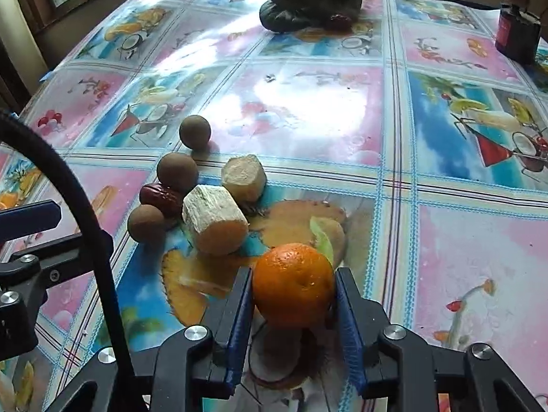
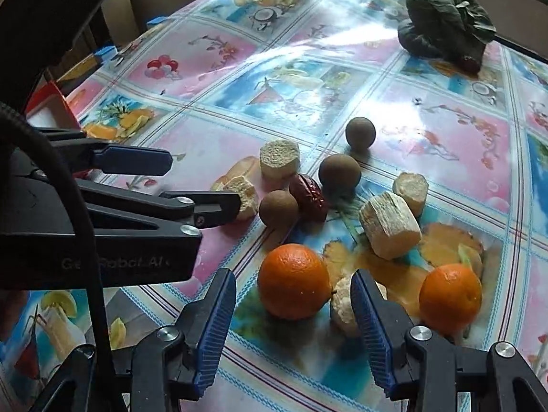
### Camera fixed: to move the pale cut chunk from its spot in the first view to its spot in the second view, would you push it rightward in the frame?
yes

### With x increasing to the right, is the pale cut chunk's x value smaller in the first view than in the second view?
yes

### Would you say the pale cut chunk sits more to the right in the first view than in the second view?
no

